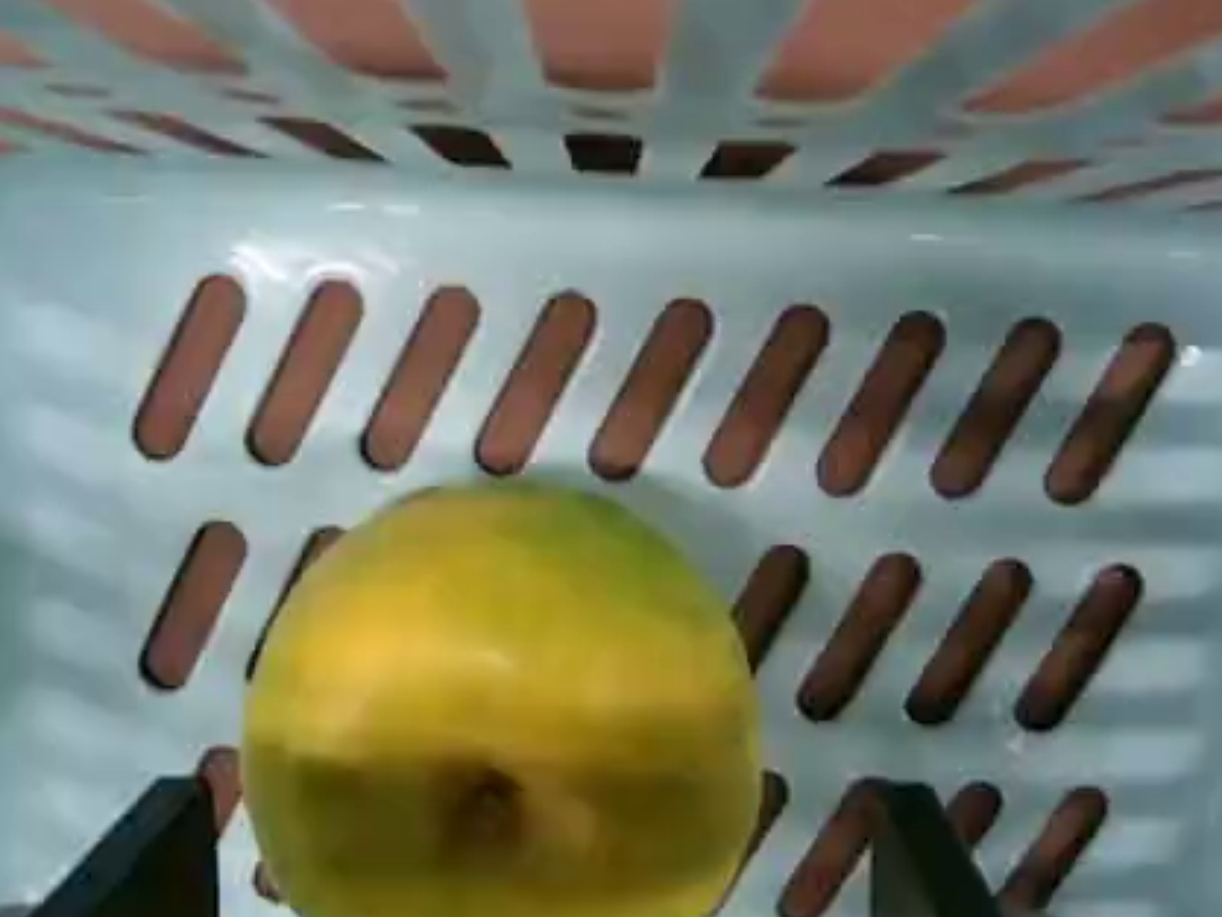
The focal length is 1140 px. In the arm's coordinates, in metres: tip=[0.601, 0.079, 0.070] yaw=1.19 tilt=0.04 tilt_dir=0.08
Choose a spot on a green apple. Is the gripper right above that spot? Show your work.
Green apple: at (502, 745)
Spot straight below the gripper: (552, 791)
Offset right in the picture ≈ -0.006 m
Offset up in the picture ≈ 0.007 m
Picture right, in the arm's axes = (cos(yaw), sin(yaw)) = (cos(1.19), sin(1.19)) = (0.372, 0.928)
Picture up, in the arm's axes = (-sin(yaw), cos(yaw)) = (-0.928, 0.372)
Move = offset right * picture right + offset up * picture up = -0.006 * (0.372, 0.928) + 0.007 * (-0.928, 0.372) = (-0.009, -0.003) m
Target = tip + move = (0.601, 0.079) + (-0.009, -0.003) = (0.592, 0.076) m
Length of the move = sqrt((-0.009)^2 + (-0.003)^2) = 0.009 m
Lined up (within 0.02 m)? 0.009 < 0.02, so yes
